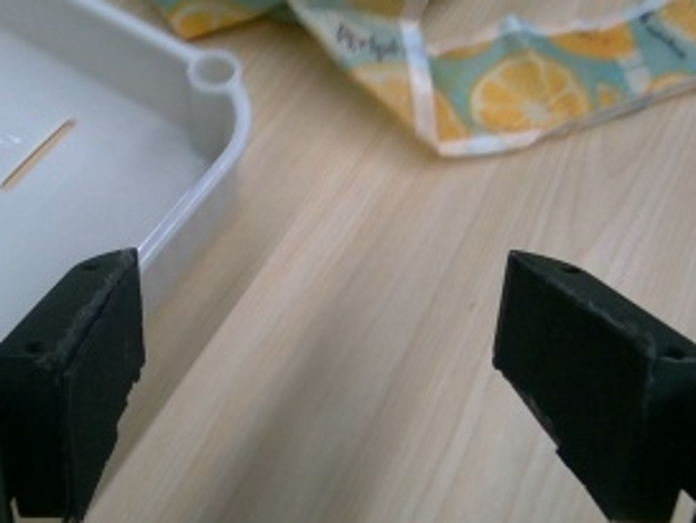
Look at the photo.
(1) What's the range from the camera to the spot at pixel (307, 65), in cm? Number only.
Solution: 21.9
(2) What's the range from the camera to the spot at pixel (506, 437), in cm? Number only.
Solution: 17.2
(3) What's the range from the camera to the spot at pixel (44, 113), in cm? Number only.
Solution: 18.8
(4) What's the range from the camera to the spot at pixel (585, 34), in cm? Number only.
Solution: 24.5
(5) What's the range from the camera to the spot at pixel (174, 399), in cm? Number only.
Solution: 15.8
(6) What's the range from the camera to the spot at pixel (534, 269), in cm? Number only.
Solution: 9.7
